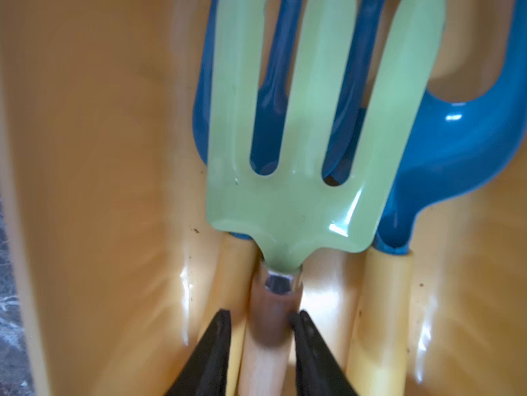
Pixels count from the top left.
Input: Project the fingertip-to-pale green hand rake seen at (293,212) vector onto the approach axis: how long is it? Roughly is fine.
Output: 16 millimetres ahead.
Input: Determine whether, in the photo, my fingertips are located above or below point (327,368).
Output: The fingertips appear above point (327,368) in the photo.
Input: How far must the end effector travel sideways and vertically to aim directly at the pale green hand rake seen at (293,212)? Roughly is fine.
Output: 13 millimetres right and 42 millimetres up should do it.
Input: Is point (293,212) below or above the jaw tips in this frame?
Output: In the frame, point (293,212) is above the jaw tips.
